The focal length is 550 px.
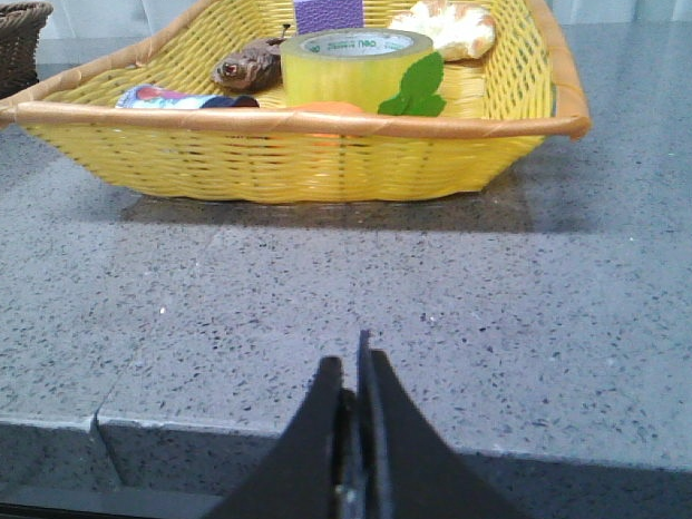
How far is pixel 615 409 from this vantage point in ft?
0.604

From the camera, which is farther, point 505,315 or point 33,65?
point 33,65

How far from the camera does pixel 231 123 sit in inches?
9.86

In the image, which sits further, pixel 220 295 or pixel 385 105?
pixel 385 105

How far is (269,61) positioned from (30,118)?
9.16 inches

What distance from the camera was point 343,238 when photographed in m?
0.282

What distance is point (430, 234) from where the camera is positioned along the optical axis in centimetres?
28.0

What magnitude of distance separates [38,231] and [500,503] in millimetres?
308

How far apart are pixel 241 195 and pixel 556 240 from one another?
0.167 meters

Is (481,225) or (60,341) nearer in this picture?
(60,341)

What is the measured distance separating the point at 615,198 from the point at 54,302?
28.8 centimetres

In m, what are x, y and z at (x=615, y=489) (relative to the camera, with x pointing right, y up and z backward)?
(0.083, -0.071, -0.173)

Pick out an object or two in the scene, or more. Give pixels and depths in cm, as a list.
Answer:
- brown toy (249, 67): 44.7 cm
- small packet (175, 99): 30.7 cm
- white pastry (448, 27): 46.8 cm
- yellow basket (325, 159): 26.8 cm

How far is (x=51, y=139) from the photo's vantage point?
28.0 cm

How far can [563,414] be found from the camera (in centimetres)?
18.3

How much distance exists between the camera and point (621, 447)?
17.2 cm

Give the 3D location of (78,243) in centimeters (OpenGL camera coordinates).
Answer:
(-14.1, 0.9, -29.1)

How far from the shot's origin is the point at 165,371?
209 millimetres
